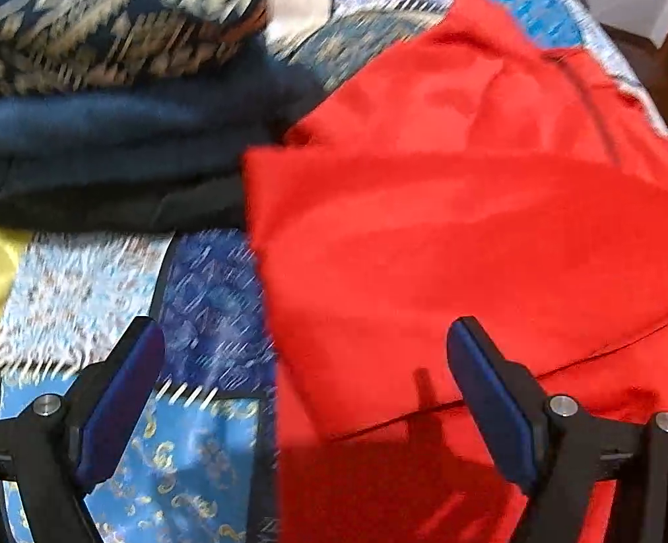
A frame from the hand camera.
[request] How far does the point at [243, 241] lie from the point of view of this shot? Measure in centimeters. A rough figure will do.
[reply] about 29 centimeters
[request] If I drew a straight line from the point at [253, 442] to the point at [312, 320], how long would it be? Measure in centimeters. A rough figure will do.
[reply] about 8 centimeters
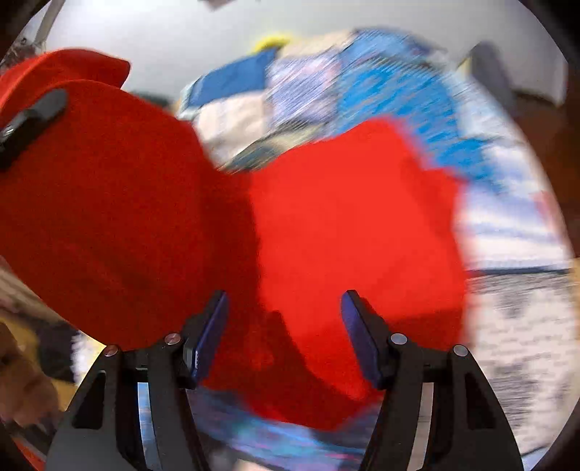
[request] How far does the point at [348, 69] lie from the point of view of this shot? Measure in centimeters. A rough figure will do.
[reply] about 31 centimeters
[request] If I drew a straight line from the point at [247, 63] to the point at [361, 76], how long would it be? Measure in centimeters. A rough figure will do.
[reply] about 33 centimeters
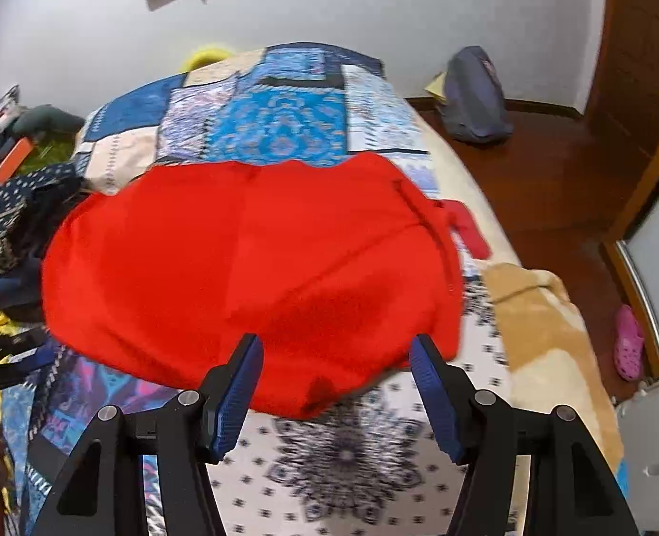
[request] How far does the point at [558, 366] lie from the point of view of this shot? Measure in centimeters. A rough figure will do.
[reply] about 17 centimeters
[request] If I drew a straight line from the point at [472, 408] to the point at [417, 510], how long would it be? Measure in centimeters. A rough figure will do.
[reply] about 14 centimeters
